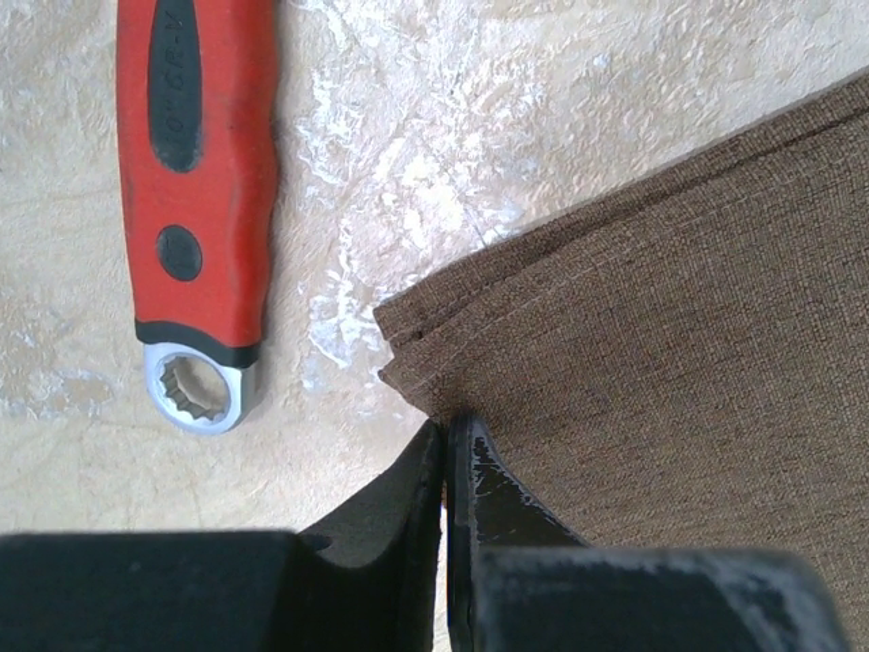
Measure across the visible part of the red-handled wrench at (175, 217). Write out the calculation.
Actual size ≈ 3.5 cm
Opposite edges: (124, 217), (272, 217)
Apparent size = 272 - 124 = 148 px
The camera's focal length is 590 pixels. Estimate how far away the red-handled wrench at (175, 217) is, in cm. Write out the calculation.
Distance = focal length · actual size / apparent size = 590 · 3.5 / 148 = 14.0 cm
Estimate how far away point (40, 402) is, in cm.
18.8
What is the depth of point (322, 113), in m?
0.137
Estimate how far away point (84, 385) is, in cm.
18.2
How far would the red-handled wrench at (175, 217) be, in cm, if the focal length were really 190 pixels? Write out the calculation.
Distance = focal length · actual size / apparent size = 190 · 3.5 / 148 = 4.5 cm
